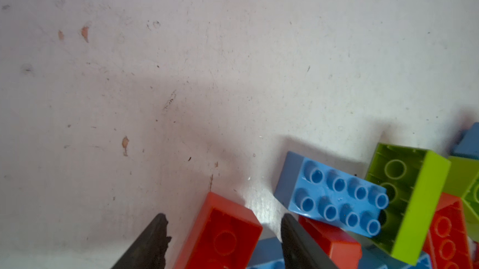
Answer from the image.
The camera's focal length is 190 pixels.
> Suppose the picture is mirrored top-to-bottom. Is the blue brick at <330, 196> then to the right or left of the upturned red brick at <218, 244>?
right
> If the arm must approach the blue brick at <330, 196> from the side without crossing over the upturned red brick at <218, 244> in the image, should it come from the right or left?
right
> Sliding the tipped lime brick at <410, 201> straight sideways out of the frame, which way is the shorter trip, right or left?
right
